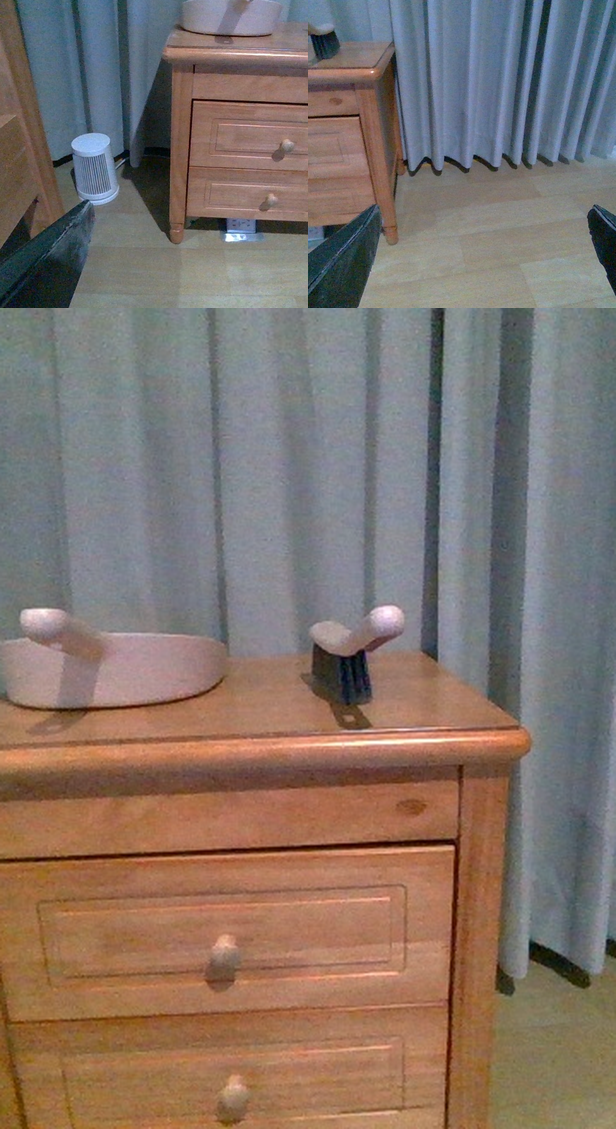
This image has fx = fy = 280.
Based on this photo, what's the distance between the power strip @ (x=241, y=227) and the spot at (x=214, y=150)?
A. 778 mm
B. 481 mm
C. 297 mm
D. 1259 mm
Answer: C.
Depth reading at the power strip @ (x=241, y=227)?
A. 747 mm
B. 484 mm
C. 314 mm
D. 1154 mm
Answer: A.
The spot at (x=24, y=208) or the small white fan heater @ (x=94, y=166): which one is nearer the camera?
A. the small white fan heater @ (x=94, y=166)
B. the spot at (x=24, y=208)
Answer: B.
